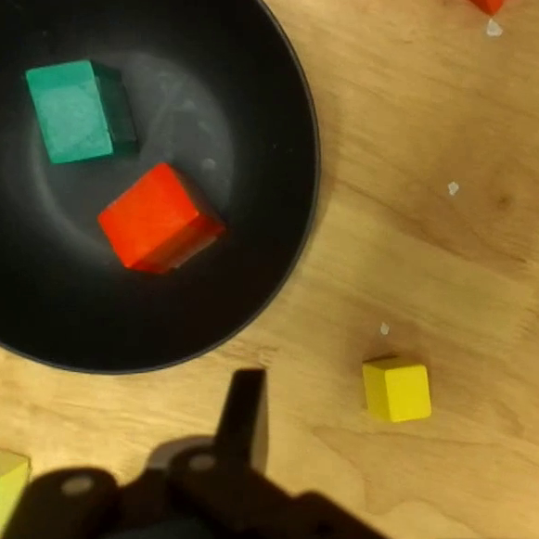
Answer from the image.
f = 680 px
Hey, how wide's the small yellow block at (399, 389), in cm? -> I'd put it at 3.4 centimeters.
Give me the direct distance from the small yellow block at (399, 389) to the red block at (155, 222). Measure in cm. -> The distance is about 13.9 centimeters.
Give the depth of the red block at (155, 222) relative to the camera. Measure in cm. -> Roughly 28.7 centimeters.
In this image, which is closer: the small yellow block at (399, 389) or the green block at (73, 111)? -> The green block is closest.
